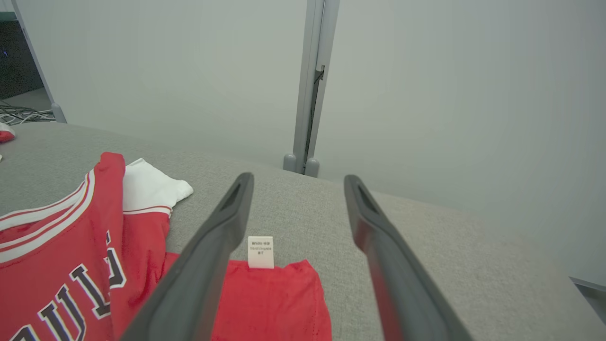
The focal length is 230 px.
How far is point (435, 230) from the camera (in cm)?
31.5
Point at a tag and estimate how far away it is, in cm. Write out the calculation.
Position in the image: (261, 252)
Edge pixels: (260, 236), (260, 268)
Span in pixels = 268 - 236 = 32 px
Real span ≈ 3.1 cm
Distance from the camera = focal length × real span / span in pixels = 230 × 3.1 / 32 = 22.3 cm
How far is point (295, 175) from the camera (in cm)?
40.1
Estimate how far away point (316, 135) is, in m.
0.65
